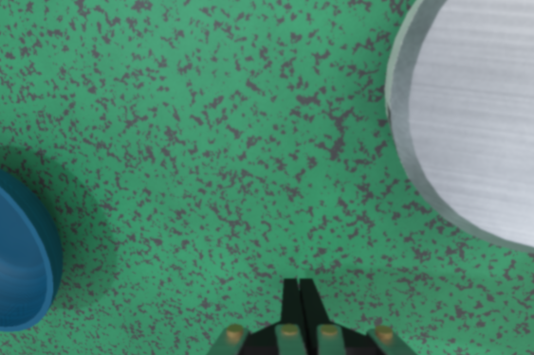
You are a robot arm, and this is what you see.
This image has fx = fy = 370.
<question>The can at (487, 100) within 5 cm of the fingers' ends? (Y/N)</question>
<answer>N</answer>
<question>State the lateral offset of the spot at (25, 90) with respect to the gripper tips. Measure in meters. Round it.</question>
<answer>It comes to 0.12 m left.</answer>
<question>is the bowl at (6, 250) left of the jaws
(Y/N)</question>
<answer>Y</answer>
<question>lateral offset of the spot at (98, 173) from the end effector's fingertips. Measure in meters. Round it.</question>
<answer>Should be 0.09 m left.</answer>
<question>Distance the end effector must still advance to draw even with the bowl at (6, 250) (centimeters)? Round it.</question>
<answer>That'd be 4 cm.</answer>
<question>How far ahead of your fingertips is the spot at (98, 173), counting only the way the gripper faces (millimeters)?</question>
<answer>Approximately 24 mm.</answer>
